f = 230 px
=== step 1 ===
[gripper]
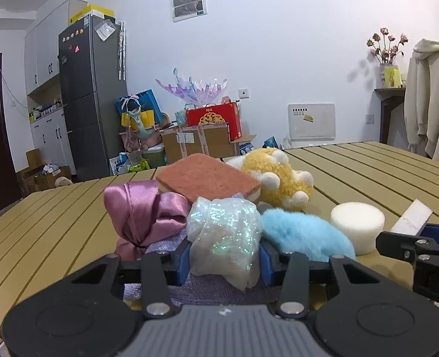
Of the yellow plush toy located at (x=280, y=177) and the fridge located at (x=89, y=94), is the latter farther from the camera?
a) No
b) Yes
b

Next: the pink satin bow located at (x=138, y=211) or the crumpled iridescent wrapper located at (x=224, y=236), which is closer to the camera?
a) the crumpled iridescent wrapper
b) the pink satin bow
a

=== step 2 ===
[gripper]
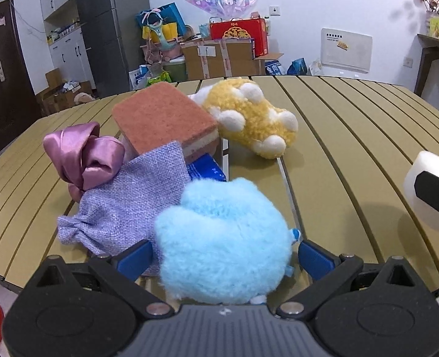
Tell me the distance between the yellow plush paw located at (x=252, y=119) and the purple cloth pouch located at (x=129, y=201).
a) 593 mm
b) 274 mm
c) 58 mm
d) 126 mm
d

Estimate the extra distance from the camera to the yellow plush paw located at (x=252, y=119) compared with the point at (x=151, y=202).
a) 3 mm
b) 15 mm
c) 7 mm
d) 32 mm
d

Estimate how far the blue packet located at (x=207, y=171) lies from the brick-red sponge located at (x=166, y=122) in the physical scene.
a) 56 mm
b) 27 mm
a

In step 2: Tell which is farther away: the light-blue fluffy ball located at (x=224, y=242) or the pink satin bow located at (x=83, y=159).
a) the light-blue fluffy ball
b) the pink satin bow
b

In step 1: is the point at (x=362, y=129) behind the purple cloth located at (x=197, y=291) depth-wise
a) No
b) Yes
b

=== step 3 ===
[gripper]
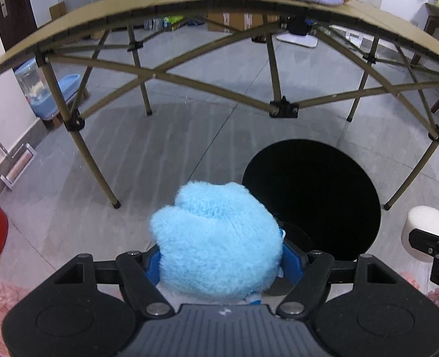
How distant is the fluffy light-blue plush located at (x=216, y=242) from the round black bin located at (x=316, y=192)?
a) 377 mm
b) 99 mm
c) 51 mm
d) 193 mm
a

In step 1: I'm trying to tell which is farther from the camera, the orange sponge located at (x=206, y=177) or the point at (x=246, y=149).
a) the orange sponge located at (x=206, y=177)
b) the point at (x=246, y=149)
b

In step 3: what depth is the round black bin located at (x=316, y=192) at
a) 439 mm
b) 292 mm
a

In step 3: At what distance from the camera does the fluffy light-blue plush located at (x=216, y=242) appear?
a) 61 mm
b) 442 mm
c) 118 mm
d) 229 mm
c

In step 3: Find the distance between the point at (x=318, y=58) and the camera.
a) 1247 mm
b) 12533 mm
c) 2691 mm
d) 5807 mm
a

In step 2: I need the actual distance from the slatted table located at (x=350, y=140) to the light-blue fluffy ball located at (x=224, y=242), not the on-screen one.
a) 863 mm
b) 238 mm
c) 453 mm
b

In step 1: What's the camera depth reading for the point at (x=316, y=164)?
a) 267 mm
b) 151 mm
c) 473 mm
c

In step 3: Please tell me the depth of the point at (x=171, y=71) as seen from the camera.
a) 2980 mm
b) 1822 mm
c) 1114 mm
c

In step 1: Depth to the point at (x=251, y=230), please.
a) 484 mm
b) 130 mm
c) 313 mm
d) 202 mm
b

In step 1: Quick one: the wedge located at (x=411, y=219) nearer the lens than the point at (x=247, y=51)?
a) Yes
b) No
a

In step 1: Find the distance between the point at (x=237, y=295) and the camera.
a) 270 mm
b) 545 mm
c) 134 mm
c

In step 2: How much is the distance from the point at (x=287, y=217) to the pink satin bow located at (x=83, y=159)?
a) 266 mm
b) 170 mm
b

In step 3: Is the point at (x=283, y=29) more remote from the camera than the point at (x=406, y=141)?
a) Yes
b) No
b

